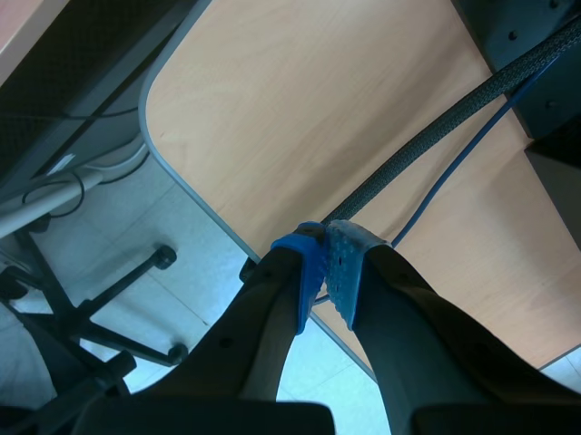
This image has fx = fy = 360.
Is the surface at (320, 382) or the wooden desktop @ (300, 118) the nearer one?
It looks like the wooden desktop @ (300, 118) is nearer.
